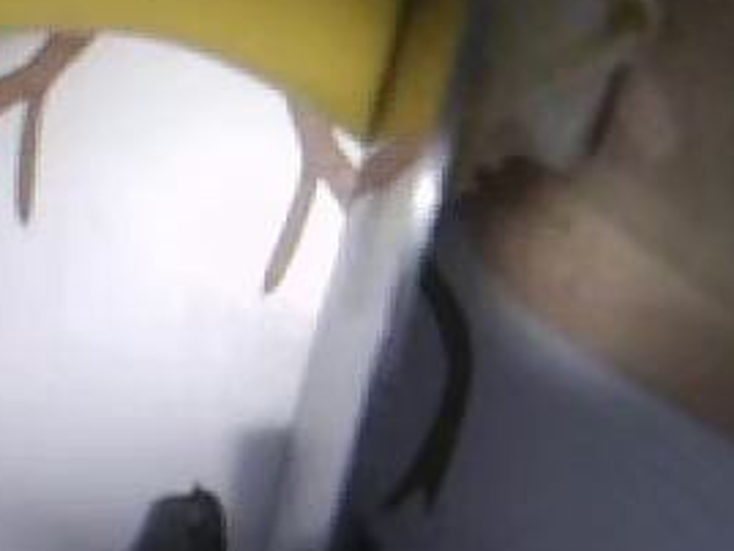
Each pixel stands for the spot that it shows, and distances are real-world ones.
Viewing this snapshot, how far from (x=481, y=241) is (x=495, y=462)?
2.0cm

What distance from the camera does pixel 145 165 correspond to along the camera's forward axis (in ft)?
0.415

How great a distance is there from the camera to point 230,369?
0.128 meters

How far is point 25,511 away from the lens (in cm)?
13.5

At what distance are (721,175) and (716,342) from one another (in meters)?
0.014

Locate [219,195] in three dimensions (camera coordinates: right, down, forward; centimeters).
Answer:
(-1.4, -0.8, 12.6)

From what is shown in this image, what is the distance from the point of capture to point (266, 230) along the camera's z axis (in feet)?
0.412

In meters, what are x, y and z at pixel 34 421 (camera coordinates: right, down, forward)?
(-0.034, 0.015, 0.133)

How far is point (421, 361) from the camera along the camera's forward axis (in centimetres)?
12.2

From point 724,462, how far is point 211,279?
0.048 m

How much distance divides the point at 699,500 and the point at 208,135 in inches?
2.15

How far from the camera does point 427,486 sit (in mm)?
124

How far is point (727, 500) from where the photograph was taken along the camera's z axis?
121 millimetres

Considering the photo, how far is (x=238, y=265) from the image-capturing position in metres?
0.127

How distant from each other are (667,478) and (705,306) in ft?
0.051

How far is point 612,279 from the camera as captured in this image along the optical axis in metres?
0.118

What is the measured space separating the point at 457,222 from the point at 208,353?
0.028m

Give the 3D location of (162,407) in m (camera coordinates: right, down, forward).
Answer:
(-0.020, 0.013, 0.130)
